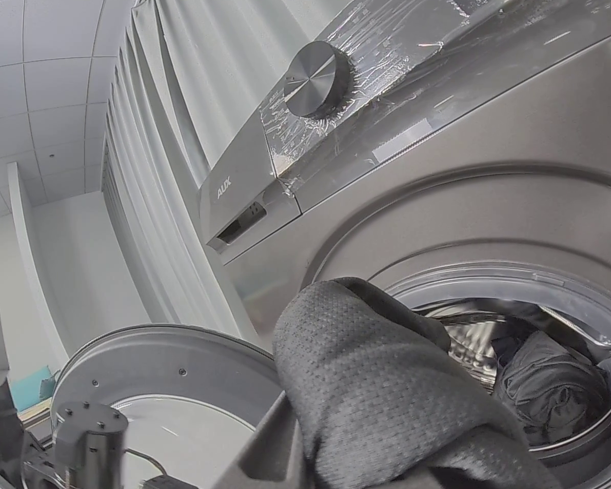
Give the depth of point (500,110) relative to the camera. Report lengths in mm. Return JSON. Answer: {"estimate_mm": 116}
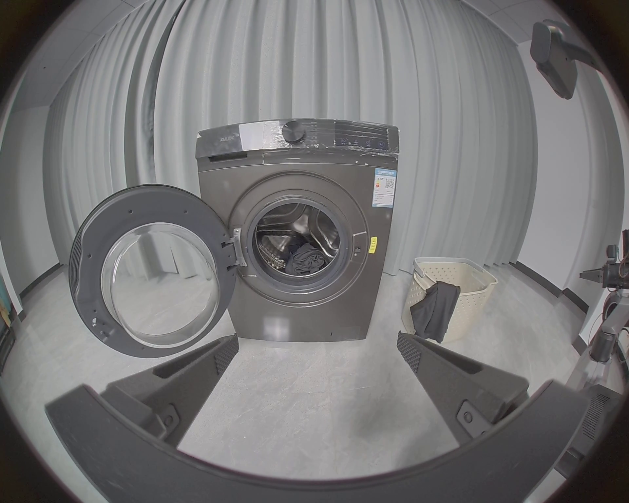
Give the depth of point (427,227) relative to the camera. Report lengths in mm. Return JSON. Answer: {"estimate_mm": 1072}
